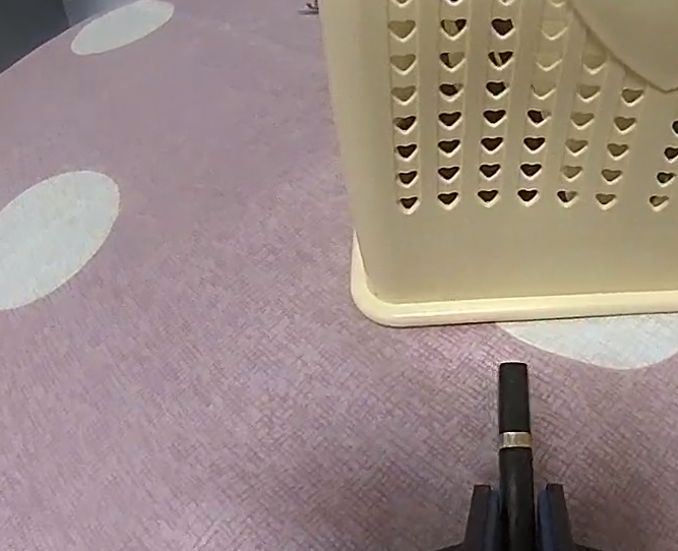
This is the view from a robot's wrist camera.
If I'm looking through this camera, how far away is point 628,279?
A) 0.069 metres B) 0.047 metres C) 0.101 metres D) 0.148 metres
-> D
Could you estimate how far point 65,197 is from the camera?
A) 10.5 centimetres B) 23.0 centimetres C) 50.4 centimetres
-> B
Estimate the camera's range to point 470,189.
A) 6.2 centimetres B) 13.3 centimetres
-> B
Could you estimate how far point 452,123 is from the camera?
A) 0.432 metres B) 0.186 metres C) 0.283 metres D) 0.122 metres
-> D
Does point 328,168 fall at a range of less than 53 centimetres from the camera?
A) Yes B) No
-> A
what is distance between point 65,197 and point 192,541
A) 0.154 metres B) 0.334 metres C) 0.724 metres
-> A
